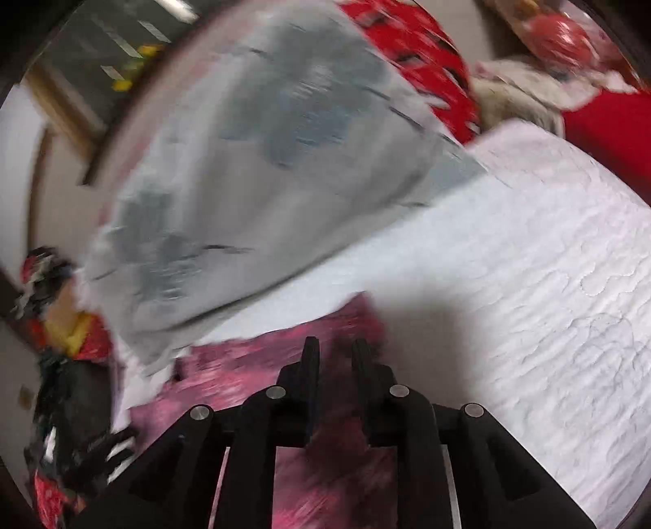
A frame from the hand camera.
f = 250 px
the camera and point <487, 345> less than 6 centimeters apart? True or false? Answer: false
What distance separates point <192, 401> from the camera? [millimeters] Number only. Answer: 190
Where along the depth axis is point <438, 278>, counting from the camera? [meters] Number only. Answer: 0.162
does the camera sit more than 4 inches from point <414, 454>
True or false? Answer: false
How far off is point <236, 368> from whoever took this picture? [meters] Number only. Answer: 0.186
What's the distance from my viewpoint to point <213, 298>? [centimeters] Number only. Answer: 25.7
